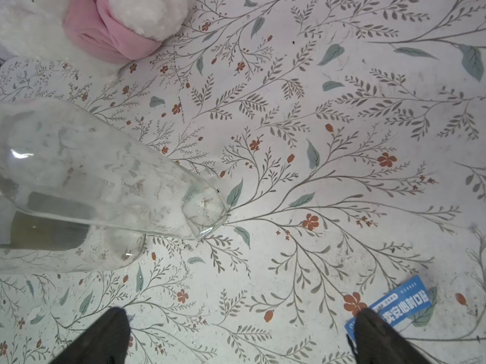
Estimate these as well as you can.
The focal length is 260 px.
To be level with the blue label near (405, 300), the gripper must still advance nine centimetres.
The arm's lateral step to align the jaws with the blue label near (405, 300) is fourteen centimetres right.
